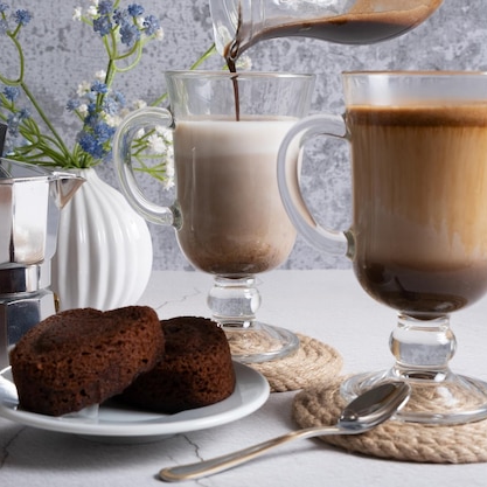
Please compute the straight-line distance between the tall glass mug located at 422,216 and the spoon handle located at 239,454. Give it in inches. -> about 5.3 inches
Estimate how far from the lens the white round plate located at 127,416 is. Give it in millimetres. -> about 638 millimetres
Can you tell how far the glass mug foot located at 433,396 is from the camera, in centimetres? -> about 65.7 centimetres
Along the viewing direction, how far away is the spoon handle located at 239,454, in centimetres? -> about 59.3 centimetres
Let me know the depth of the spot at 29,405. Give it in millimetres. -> about 622 millimetres
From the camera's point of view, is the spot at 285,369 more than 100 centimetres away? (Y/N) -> N
